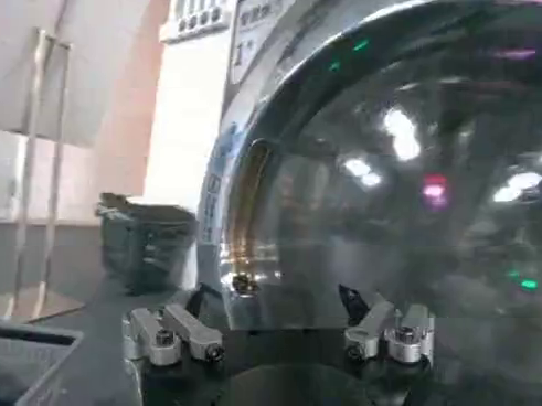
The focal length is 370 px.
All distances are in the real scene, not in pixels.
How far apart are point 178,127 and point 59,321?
138.0 cm

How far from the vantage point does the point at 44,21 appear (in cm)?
130.4

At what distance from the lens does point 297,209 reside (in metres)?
0.49

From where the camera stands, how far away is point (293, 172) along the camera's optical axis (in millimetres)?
486

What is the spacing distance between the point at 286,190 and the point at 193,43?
6.556ft

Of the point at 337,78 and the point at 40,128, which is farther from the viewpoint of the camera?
the point at 40,128

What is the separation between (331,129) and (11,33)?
52.32 inches

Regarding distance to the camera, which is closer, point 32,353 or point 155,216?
point 32,353

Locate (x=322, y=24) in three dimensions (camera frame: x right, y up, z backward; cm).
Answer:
(5.6, 19.4, -40.4)

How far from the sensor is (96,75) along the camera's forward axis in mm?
1556

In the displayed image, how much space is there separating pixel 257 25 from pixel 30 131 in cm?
118.4

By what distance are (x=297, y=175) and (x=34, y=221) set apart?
10.032 ft

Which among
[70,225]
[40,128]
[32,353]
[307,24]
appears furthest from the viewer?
[70,225]

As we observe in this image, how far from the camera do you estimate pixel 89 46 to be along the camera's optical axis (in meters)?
1.49

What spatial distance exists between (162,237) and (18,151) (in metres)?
2.12

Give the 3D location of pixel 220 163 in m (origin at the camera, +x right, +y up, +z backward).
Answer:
(-0.068, 0.052, -0.487)

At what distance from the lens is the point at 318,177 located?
1.573 feet

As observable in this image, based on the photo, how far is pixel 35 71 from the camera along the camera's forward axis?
131.3 centimetres

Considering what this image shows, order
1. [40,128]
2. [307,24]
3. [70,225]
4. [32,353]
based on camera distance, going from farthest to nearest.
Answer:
[70,225] > [40,128] > [32,353] > [307,24]

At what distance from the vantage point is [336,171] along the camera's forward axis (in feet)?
1.54

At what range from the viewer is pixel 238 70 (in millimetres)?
547

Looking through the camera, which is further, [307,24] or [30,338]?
[30,338]

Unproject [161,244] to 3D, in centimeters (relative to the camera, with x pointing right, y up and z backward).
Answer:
(-50.8, -19.2, -167.5)
